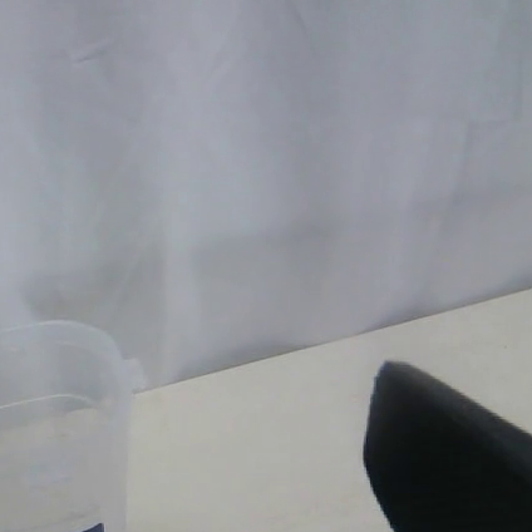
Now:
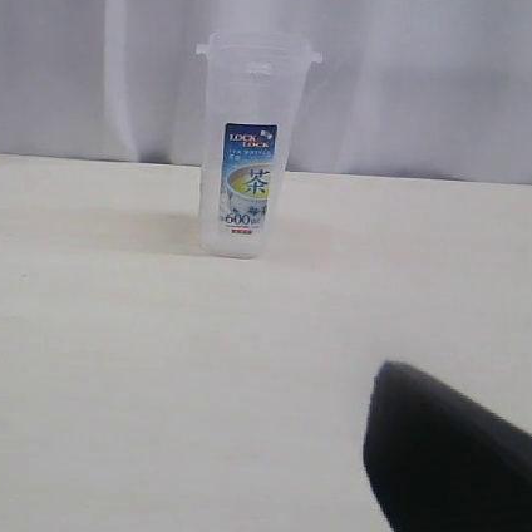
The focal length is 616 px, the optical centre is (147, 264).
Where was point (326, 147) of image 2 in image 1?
[143, 356]
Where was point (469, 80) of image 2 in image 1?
[295, 237]
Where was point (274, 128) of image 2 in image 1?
[98, 529]
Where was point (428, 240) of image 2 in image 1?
[326, 496]
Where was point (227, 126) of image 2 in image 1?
out of view
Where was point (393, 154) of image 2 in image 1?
[226, 339]
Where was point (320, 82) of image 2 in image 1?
[116, 285]
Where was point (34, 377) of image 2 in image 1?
out of view
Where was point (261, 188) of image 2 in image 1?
out of view
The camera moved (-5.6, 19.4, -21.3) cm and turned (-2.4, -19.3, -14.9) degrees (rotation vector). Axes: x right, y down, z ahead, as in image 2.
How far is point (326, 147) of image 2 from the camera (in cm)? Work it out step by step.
In image 1: (143, 356)
Lens distortion: small
With the camera's turn undone = (143, 356) rotated by (2.4, 19.3, 14.9) degrees = (333, 357)
Disparity in y = 357 - 147 = 210 px
Pixels from centre = 357 - 264 = 93 px
Depth = (focal length · move down - pixels from centre · move ahead) / disparity = (616 · 19.4 - 93 · (-21.3)) / 210 = (11950.4 - (-1980.9)) / 210 = 13931.3 / 210 = 66.3 cm
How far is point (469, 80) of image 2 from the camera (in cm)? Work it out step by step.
In image 1: (295, 237)
Lens distortion: small
With the camera's turn undone = (295, 237) rotated by (2.4, 19.3, 14.9) degrees = (548, 280)
Disparity in y = 280 - 80 = 200 px
Pixels from centre = 280 - 264 = 16 px
Depth = (focal length · move down - pixels from centre · move ahead) / disparity = (616 · 19.4 - 16 · (-21.3)) / 200 = (11950.4 - (-340.8)) / 200 = 12291.2 / 200 = 61.5 cm
